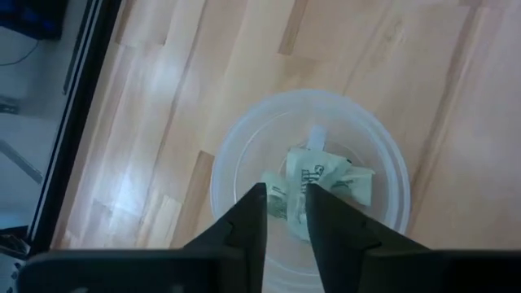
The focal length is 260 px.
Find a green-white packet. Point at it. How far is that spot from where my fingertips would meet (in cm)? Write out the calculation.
Where the fingertips would meet: pixel (287, 195), depth ~ 11.0 cm
Green-white packet: pixel (317, 167), depth ~ 16.2 cm
Forward = object depth - fingertip depth = 16.2 - 11.0 = 5.2 cm
Right of the fingertips ~ 2.4 cm
Down from the fingertips ~ -0.8 cm
Distance = sqrt(forward**2 + right**2 + down**2) = sqrt(5.2**2 + 2.4**2 + (-0.8)**2) = 5.8 cm
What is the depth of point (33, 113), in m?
2.01
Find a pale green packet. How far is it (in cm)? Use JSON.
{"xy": [275, 182], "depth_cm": 17.5}
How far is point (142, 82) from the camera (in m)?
0.28
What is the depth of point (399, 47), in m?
0.17
